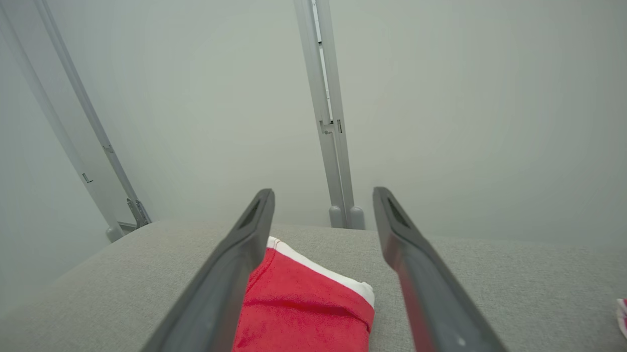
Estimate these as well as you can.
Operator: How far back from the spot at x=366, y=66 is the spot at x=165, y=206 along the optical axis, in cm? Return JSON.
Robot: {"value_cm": 57.4}
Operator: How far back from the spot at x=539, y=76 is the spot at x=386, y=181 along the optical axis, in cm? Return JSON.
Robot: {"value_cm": 20.9}
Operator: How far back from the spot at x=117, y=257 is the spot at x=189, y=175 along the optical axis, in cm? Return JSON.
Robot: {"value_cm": 48.6}
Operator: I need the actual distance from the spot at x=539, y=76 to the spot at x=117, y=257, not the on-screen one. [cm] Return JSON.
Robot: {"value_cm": 89.4}
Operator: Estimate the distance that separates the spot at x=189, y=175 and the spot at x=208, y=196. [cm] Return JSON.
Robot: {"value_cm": 11.0}
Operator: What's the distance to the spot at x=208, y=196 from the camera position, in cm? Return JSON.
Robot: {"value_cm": 98.3}
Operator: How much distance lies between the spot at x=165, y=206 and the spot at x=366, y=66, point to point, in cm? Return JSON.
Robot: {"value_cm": 106.2}
